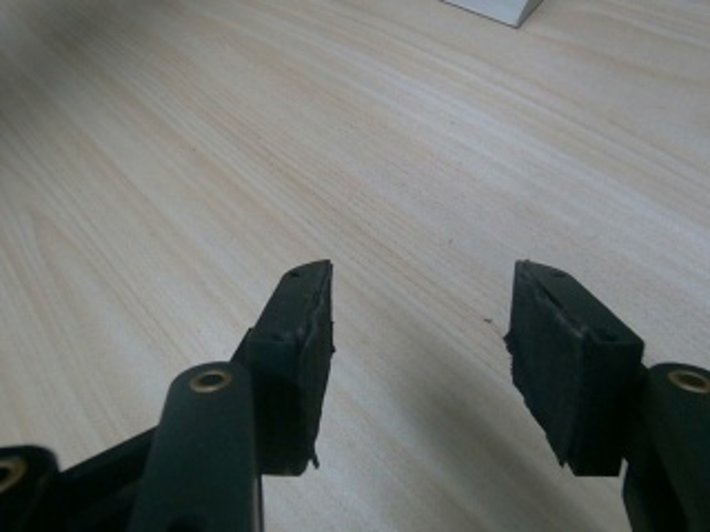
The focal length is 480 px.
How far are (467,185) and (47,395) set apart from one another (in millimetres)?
160

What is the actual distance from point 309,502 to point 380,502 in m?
0.020

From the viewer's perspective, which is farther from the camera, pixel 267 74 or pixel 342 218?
pixel 267 74

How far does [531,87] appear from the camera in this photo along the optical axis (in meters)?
0.167

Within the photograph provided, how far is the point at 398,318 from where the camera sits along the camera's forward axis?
146 millimetres

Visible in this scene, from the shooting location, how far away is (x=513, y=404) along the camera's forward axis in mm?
127

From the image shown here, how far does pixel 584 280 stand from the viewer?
0.443 feet

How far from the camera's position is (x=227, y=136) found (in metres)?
0.198

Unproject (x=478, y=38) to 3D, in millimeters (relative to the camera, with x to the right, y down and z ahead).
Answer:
(48, -88, 183)

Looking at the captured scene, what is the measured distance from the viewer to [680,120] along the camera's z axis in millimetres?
146

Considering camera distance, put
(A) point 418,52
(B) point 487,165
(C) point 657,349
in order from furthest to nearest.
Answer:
(A) point 418,52 → (B) point 487,165 → (C) point 657,349

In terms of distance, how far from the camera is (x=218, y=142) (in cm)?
19.8

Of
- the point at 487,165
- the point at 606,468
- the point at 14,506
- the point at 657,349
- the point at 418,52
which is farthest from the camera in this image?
the point at 418,52

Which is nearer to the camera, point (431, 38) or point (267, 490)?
point (267, 490)

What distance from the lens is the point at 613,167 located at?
0.480ft

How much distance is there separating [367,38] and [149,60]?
0.355 feet

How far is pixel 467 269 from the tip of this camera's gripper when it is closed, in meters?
0.040

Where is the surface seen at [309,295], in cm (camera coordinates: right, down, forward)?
(-0.8, 0.5, 8.5)

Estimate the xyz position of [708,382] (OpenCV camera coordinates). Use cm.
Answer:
(4.9, 1.6, 6.3)

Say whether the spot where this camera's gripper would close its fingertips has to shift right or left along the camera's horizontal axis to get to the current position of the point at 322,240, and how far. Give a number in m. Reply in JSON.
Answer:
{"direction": "left", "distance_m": 0.026}

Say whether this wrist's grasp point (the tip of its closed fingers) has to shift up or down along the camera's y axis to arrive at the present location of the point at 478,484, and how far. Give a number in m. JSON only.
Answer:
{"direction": "down", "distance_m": 0.050}

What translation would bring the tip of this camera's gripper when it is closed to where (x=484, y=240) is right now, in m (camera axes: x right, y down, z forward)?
(0.026, -0.014, 0.037)

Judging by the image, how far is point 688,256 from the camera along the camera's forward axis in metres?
0.129

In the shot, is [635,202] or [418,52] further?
[418,52]

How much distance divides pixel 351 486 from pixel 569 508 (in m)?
0.055

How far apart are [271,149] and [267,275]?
54mm

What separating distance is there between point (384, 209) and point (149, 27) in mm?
172
